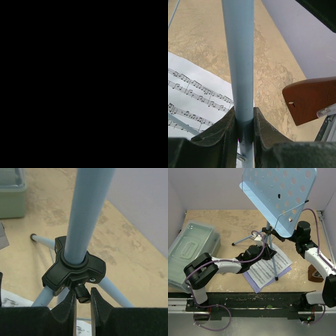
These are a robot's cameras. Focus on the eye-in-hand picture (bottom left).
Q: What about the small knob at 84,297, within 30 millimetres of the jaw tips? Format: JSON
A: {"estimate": true}
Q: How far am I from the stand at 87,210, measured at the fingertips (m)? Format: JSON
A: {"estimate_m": 0.083}
